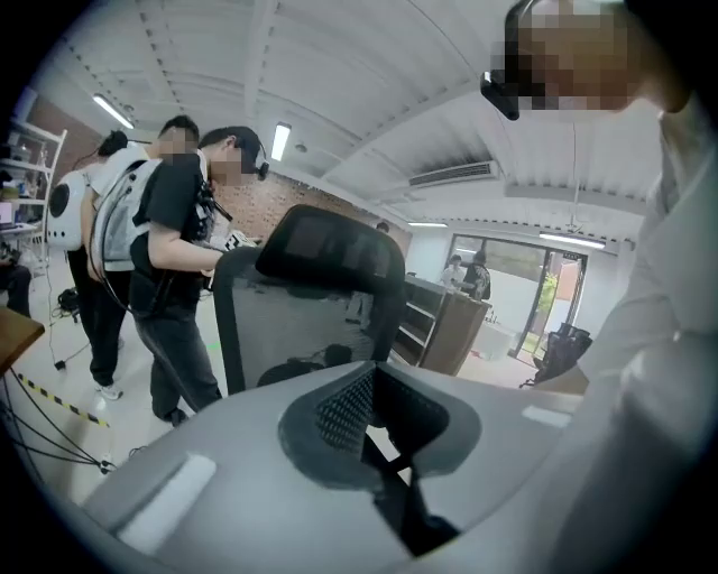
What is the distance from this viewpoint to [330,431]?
0.213 feet

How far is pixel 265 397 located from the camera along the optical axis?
62 millimetres

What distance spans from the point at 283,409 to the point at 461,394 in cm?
7.8

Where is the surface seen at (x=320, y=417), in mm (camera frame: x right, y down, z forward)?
(-18, 59, 61)

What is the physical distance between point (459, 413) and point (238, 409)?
8.9cm

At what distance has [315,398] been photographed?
65mm

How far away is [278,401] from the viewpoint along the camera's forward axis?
0.06m

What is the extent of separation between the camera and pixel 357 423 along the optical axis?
0.08 metres

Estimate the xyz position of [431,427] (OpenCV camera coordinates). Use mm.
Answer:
(32, 66, 59)

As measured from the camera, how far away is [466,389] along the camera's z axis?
0.214ft

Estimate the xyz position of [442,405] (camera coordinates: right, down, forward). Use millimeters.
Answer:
(34, 52, 57)

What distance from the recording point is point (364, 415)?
0.296 feet

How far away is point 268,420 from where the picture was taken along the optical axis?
0.158 ft

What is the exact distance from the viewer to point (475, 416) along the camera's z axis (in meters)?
0.05
